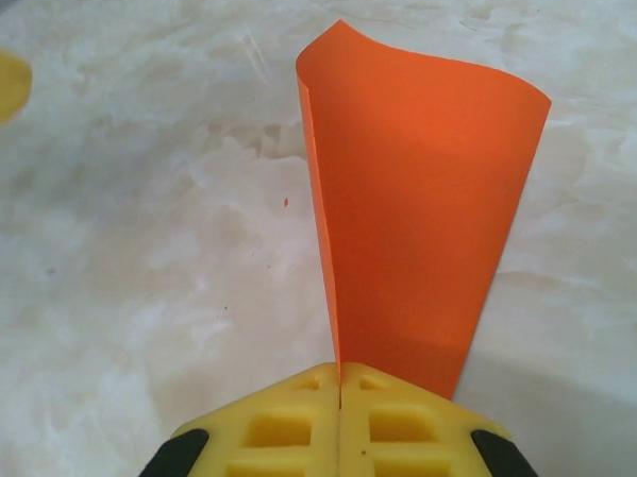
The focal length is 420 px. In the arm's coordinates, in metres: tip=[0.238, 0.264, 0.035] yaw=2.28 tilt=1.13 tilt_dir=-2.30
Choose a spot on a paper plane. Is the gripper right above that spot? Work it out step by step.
Paper plane: pixel (414, 211)
Going straight down, the gripper lands at: (370, 414)
Error right in the image ≈ 0.020 m
Error up in the image ≈ 0.065 m
Image right, in the arm's axes = (cos(yaw), sin(yaw)) = (cos(2.28), sin(2.28)) = (-0.651, 0.759)
Image up, in the arm's axes = (-sin(yaw), cos(yaw)) = (-0.759, -0.651)
Move = error right × image right + error up × image up = 0.020 × (-0.651, 0.759) + 0.065 × (-0.759, -0.651) = (-0.062, -0.027) m
Goal = tip + move = (0.238, 0.264) + (-0.062, -0.027) = (0.176, 0.237) m
Length of the move = √((-0.062)² + (-0.027)²) = 0.068 m
Lined up (within 0.02 m)? 0.068 ≥ 0.02, so no
